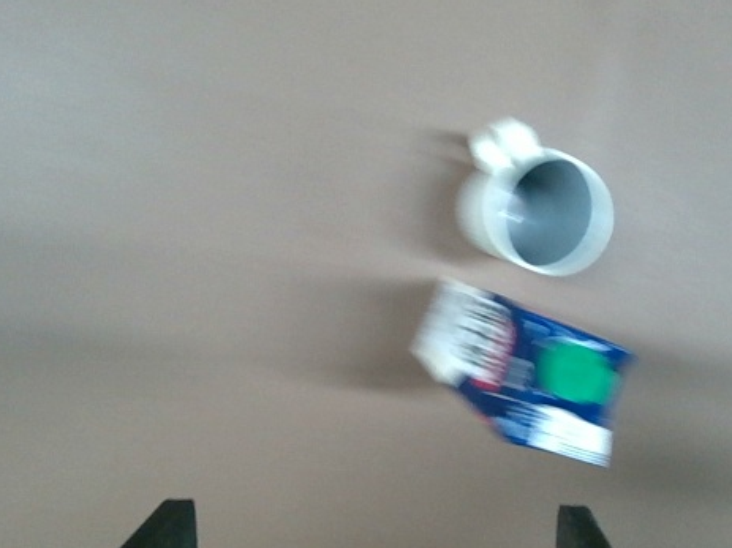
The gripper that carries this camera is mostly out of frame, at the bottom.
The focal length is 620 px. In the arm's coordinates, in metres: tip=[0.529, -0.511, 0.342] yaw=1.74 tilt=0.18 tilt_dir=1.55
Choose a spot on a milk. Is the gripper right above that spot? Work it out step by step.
Milk: at (530, 371)
Going straight down, the gripper lands at: (330, 334)
Offset right in the image ≈ 0.116 m
Offset up in the image ≈ -0.005 m
Image right, in the arm's axes = (cos(yaw), sin(yaw)) = (cos(1.74), sin(1.74)) = (-0.168, 0.986)
Image up, in the arm's axes = (-sin(yaw), cos(yaw)) = (-0.986, -0.168)
Move = offset right · image right + offset up · image up = 0.116 · (-0.168, 0.986) + (-0.005) · (-0.986, -0.168) = (-0.015, 0.115) m
Target = tip + move = (0.529, -0.511) + (-0.015, 0.115) = (0.514, -0.396) m
Distance to move = √((-0.015)² + 0.115²) = 0.116 m
Lined up (within 0.02 m)? 0.116 ≥ 0.02, so no
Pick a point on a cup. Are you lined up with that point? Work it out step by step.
Cup: at (538, 209)
Going straight down, the gripper lands at: (330, 334)
Offset right in the image ≈ 0.176 m
Offset up in the image ≈ 0.099 m
Image right, in the arm's axes = (cos(yaw), sin(yaw)) = (cos(1.74), sin(1.74)) = (-0.168, 0.986)
Image up, in the arm's axes = (-sin(yaw), cos(yaw)) = (-0.986, -0.168)
Move = offset right · image right + offset up · image up = 0.176 · (-0.168, 0.986) + 0.099 · (-0.986, -0.168) = (-0.127, 0.157) m
Target = tip + move = (0.529, -0.511) + (-0.127, 0.157) = (0.402, -0.354) m
Distance to move = √((-0.127)² + 0.157²) = 0.202 m
Lined up (within 0.02 m)? 0.202 ≥ 0.02, so no
